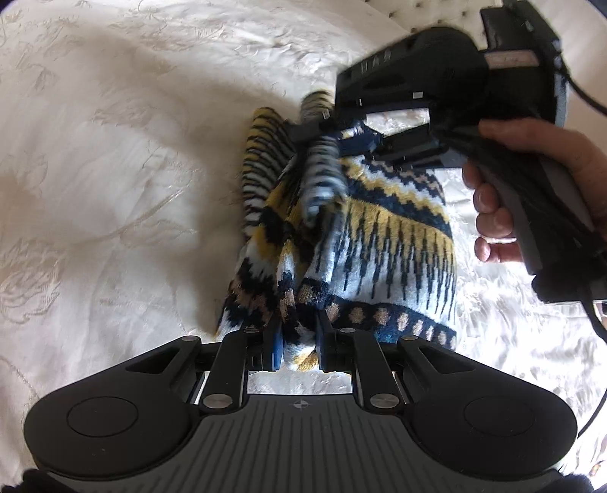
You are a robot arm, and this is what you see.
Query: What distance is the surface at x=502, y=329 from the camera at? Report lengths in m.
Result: 0.337 meters
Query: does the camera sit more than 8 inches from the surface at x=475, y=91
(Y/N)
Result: N
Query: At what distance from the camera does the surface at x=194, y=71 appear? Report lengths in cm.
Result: 26.6 centimeters
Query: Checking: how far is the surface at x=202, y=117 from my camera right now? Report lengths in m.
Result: 0.239 meters
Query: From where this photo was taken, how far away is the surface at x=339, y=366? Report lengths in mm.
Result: 100 millimeters
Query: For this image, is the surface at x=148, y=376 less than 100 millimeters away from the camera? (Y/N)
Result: Y
